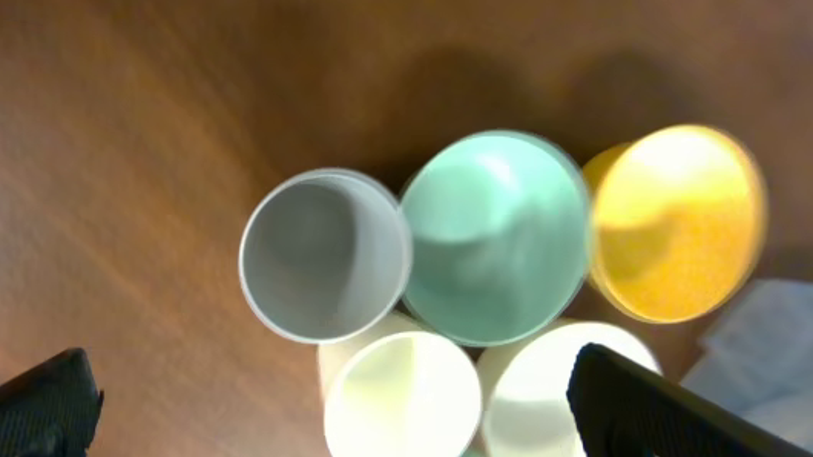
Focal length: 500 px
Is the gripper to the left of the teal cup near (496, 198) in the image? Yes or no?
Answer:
yes
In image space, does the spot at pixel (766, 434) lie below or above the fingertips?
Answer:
below
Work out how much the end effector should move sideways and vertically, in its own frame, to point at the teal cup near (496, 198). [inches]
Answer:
right 4.0; down 2.7
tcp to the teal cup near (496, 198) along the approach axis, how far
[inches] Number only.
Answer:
8.6
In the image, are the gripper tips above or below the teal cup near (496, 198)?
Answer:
below
